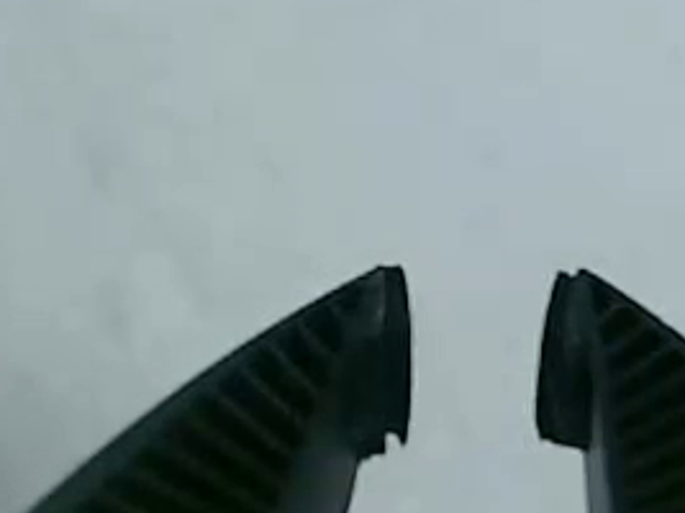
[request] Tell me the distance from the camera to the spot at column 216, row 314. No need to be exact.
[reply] 11 inches
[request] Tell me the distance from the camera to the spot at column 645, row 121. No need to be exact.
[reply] 11 inches
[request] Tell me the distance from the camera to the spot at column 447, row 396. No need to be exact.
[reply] 10 inches
